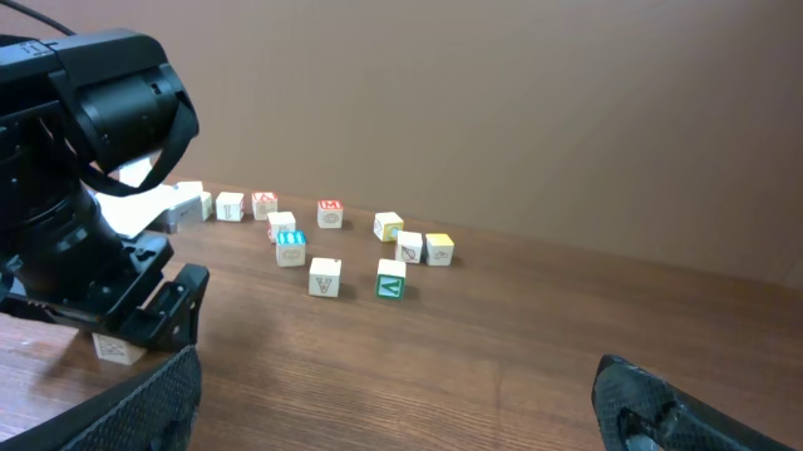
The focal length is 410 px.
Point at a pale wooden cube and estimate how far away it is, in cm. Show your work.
Position in the image: (116, 351)
Edges: (94, 345), (140, 356)
Size in pixels = sqrt((140 - 94)**2 + (356 - 345)**2) = 47 px
Real size ~ 3.5 cm
Depth = focal length * real size / size in pixels = 410 * 3.5 / 47 = 30.5 cm
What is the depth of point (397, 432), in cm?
29.7
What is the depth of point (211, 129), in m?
0.64
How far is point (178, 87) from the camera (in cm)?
24.1
